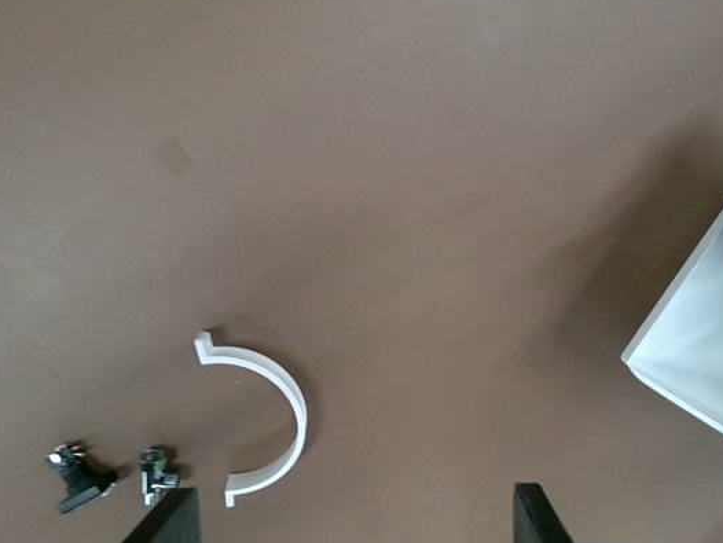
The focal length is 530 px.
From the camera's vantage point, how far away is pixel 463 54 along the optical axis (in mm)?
456

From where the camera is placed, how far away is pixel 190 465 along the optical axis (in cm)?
56.7

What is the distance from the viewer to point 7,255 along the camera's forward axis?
1.642 ft

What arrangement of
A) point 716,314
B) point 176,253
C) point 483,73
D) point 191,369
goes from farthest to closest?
1. point 191,369
2. point 176,253
3. point 483,73
4. point 716,314

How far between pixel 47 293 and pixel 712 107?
2.088 ft

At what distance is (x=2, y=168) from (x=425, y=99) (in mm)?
370

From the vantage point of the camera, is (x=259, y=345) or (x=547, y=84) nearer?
(x=547, y=84)

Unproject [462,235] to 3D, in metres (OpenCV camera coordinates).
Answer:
(0.096, -0.033, 0.501)

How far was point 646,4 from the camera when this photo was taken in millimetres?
446

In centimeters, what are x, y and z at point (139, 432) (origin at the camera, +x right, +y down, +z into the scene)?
(-22.9, 16.6, 55.5)

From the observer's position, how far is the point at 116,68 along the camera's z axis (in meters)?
0.457

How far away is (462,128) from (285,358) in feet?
0.907

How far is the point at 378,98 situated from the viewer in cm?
46.5

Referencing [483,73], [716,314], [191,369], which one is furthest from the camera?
[191,369]

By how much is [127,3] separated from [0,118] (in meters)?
0.146

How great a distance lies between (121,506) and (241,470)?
0.453 ft

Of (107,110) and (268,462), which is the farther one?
(268,462)

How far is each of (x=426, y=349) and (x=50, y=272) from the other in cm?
36.2

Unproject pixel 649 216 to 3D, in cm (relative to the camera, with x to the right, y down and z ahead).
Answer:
(27.7, -5.3, 49.7)

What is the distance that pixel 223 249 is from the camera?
1.644ft

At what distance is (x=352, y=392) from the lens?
21.49 inches

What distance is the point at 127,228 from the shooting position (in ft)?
1.623

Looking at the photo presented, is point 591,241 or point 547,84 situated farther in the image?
point 591,241
